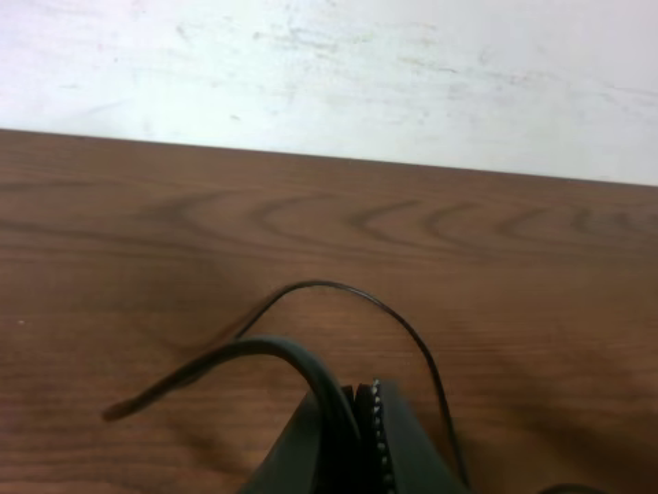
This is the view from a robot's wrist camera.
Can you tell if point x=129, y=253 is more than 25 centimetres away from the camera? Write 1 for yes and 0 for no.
1
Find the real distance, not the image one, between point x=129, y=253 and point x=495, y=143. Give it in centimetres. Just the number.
46.2
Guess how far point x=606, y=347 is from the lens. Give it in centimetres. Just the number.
48.7
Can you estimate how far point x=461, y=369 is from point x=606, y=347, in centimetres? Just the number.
19.7
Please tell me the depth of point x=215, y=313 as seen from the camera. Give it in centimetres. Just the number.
40.4
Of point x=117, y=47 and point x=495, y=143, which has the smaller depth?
point x=117, y=47
